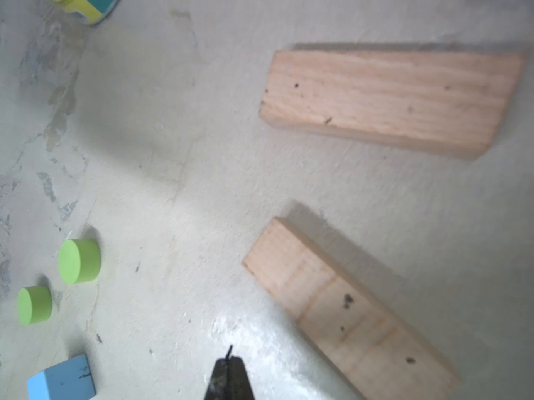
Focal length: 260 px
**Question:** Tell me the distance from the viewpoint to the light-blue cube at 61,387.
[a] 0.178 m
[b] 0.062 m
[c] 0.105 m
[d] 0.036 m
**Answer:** [a] 0.178 m

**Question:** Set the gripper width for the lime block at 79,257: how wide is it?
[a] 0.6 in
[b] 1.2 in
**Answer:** [b] 1.2 in

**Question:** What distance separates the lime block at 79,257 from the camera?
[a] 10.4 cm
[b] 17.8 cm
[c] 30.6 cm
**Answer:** [b] 17.8 cm

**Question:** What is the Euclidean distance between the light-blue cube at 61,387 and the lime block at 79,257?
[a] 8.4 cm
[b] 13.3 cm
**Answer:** [a] 8.4 cm

